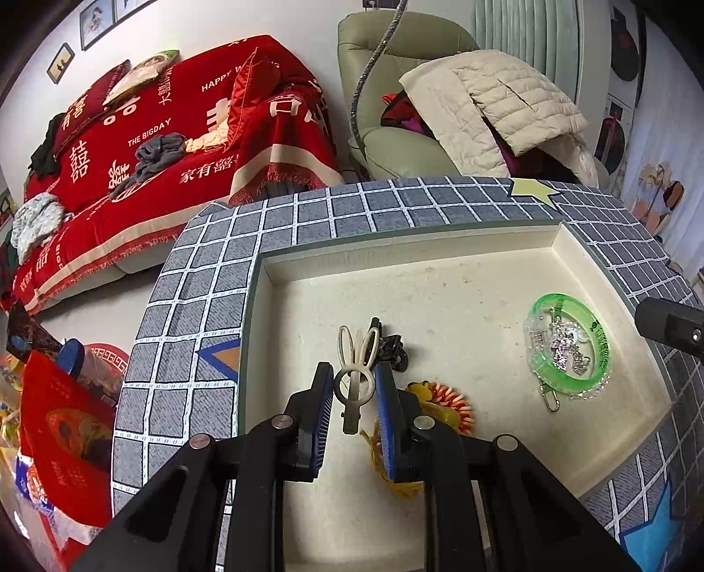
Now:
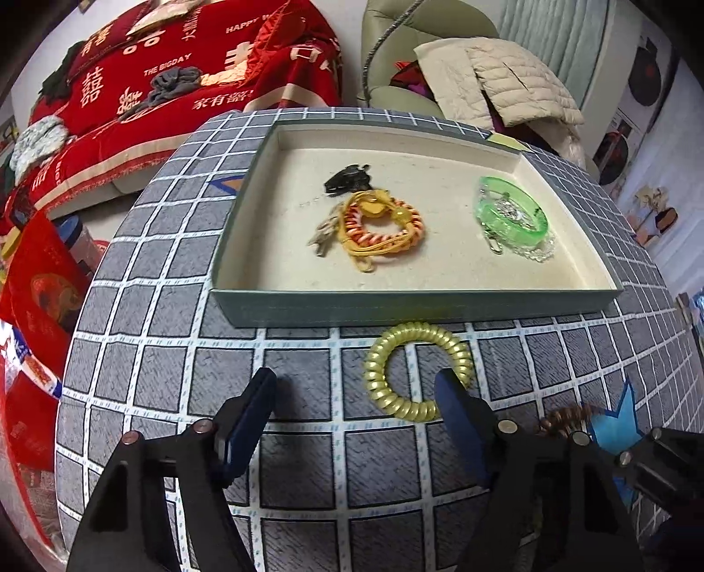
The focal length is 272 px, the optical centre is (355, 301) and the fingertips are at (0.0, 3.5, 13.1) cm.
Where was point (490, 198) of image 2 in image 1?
[546, 343]
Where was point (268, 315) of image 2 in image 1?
out of view
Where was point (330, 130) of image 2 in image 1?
[332, 254]
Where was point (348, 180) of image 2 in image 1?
[370, 359]
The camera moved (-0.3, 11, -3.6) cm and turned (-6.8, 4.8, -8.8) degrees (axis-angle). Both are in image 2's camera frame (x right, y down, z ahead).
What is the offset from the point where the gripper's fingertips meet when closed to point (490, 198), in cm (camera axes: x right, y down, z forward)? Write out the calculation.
Match in image 1: (546, 343)
Lens distortion: too large to triangulate
Estimated depth: about 19.0 cm
Right of the camera: about 11.0 cm
Down from the camera: about -8.4 cm
From the fingertips = (right, down, depth) - fingertips = (11.0, -8.4, 19.0) - (0.0, 3.5, 13.1) = (11.0, -11.9, 5.9) cm
Would the fingertips close on that exact spot? no
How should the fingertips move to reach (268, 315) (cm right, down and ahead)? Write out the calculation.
Match in image 1: out of view, so can't triangulate
Estimated depth: about 12.9 cm
Right of the camera: about -4.3 cm
Down from the camera: about 0.7 cm
From the fingertips = (right, down, depth) - fingertips = (-4.3, 0.7, 12.9) - (0.0, 3.5, 13.1) = (-4.3, -2.8, -0.2) cm
Would the fingertips close on that exact spot? no
